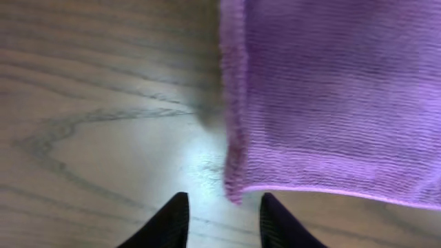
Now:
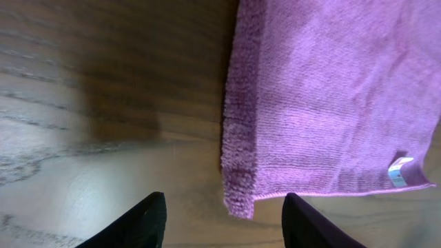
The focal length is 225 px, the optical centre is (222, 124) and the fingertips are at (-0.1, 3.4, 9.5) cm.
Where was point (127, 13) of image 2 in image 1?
out of view
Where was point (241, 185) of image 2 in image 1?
[231, 165]
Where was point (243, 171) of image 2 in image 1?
[233, 149]
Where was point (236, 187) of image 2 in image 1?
[228, 167]
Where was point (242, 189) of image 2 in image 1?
[232, 169]
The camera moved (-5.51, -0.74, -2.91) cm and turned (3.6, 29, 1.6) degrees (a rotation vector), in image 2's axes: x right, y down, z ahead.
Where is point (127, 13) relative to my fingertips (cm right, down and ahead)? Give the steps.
In image 1: out of view, so can't triangulate
Depth by eye ~ 9.7 cm
Right of the camera = (x - centre x) * depth / focal length = (127 - 222) * 9.7 / 225 = -4.1 cm
Down from the camera = (y - centre y) * depth / focal length = (13 - 124) * 9.7 / 225 = -4.8 cm
From the fingertips = (right, down, depth) - fingertips = (-4.1, -4.8, 9.7) - (-0.1, 3.4, 9.5) = (-4.0, -8.2, 0.2) cm
Between the fingers? no
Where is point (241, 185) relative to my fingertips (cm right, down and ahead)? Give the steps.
In image 1: (231, 165)
Lens distortion: small
With the camera's turn undone = (231, 165) rotated by (-3.6, -29, -1.6) degrees = (110, 187)
Parallax in x = 110 - 241 = -131 px
Pixels from centre = 110 - 222 = -112 px
Depth = (focal length * move right - pixels from centre * move ahead) / parallax = (225 * (-5.51) - (-112) * (-2.91)) / (-131) = (-1239.75 - 325.92) / (-131) = -1565.67 / (-131) = 12.0 cm
Right of the camera = (x - centre x) * depth / focal length = (241 - 222) * 12.0 / 225 = 1.0 cm
Down from the camera = (y - centre y) * depth / focal length = (185 - 124) * 12.0 / 225 = 3.3 cm
From the fingertips = (right, down, depth) - fingertips = (1.0, 3.3, 12.0) - (-0.1, 3.4, 9.5) = (1.1, -0.1, 2.5) cm
Between the fingers? no
